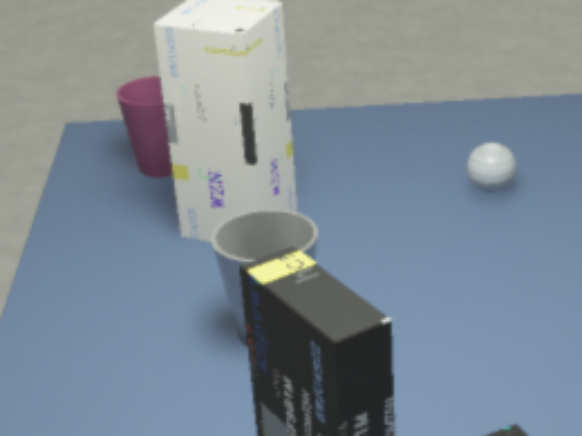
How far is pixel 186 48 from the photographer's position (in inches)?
38.86

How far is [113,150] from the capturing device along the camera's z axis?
1.239 m

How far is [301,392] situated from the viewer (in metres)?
0.655

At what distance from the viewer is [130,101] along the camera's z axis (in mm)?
1187

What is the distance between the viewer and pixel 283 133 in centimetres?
105.5

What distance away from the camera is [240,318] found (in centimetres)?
91.3

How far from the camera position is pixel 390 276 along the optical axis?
1.003 meters

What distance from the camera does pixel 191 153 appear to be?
1.033 m

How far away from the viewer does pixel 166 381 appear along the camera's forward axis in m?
0.898
